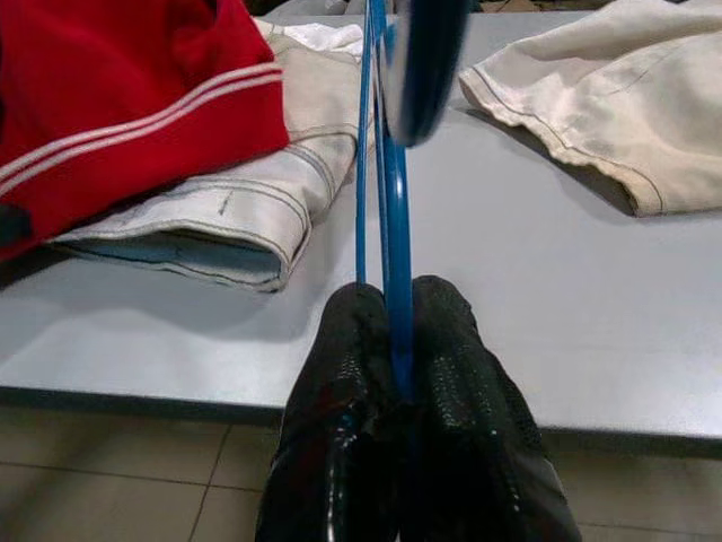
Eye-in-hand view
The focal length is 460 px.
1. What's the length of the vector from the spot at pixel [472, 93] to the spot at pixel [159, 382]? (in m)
approx. 0.321 metres
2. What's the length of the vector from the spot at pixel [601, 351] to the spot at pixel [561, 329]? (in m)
approx. 0.018 metres
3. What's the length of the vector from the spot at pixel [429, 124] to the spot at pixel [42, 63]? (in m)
approx. 0.249 metres
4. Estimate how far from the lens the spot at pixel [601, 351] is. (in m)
approx. 0.193 metres
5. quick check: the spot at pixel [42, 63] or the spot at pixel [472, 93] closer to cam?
the spot at pixel [42, 63]
